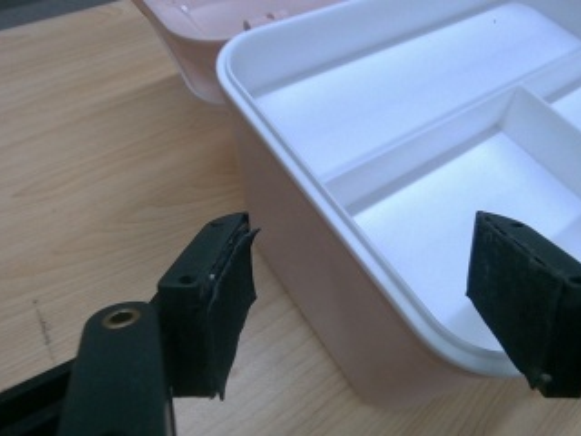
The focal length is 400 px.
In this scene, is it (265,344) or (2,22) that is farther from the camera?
(2,22)

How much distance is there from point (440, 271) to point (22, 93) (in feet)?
1.120

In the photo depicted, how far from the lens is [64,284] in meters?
0.242

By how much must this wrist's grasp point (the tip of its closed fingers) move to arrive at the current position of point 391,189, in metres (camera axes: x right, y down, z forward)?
(0.025, -0.020, 0.052)

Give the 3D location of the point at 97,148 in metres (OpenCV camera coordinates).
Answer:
(-0.141, -0.051, 0.298)

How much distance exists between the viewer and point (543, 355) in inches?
2.72

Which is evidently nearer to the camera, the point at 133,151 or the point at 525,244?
the point at 525,244

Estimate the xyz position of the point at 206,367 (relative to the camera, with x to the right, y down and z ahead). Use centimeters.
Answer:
(-1.5, 2.8, 7.4)

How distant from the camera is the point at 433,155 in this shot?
0.171 meters

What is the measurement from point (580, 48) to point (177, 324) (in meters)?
0.264

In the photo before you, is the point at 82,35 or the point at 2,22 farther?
the point at 2,22

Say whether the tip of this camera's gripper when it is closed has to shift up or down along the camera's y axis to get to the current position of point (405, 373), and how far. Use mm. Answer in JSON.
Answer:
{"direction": "down", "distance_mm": 51}

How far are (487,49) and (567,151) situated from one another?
0.079 meters

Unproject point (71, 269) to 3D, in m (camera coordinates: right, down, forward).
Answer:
(-0.132, 0.031, 0.247)

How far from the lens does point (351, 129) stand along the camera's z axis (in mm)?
176

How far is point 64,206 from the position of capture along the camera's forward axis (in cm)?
27.0

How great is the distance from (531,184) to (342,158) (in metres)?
0.086

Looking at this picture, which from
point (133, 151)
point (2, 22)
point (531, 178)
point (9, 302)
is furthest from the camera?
point (2, 22)

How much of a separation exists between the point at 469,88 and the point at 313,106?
8.1cm

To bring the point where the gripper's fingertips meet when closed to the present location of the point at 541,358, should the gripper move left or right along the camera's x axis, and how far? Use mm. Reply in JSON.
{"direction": "right", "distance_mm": 29}

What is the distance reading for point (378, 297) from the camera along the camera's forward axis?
0.123 meters

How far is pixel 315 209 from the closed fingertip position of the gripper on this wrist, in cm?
2.3

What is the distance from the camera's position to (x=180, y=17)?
22.2cm

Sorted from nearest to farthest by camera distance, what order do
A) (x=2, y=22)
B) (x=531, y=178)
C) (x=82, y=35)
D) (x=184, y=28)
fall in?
1. (x=531, y=178)
2. (x=184, y=28)
3. (x=82, y=35)
4. (x=2, y=22)

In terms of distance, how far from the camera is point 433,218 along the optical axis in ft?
0.518

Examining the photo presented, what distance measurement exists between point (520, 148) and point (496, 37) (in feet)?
0.259

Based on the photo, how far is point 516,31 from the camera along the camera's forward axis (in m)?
0.219
